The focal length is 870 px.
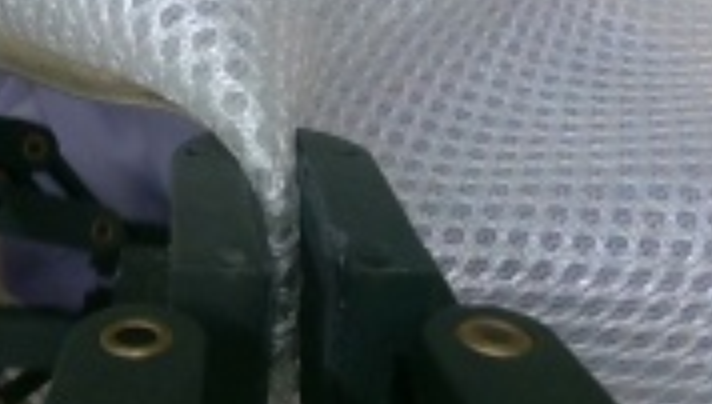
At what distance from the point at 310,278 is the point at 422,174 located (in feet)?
0.162

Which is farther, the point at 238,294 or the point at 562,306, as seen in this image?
the point at 562,306

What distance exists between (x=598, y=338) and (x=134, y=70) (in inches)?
2.85

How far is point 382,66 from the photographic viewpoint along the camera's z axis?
149 mm

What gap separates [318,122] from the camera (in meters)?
0.125

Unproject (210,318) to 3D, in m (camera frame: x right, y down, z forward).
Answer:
(-0.013, 0.010, 0.078)

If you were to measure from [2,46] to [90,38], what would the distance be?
0.097ft

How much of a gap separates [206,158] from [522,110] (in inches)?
2.99

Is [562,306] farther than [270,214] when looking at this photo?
Yes

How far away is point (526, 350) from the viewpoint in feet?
0.243

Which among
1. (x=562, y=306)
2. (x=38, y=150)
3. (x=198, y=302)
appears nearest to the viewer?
(x=198, y=302)

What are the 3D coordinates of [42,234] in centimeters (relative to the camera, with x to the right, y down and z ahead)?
(-6.1, 0.6, 16.2)

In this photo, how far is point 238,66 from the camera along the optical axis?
101mm

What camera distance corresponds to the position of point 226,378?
7.9 centimetres

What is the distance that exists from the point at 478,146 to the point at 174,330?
0.273ft

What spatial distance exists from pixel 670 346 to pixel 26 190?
111mm

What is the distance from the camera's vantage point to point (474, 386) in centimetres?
6.9

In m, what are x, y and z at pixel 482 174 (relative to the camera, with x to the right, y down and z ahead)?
(0.018, -0.004, 0.138)

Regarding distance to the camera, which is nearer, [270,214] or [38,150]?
[270,214]

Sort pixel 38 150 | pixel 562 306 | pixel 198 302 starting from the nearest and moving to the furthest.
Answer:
1. pixel 198 302
2. pixel 562 306
3. pixel 38 150

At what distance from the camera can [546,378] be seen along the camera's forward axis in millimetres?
71

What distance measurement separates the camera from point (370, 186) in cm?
9.4

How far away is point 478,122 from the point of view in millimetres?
152
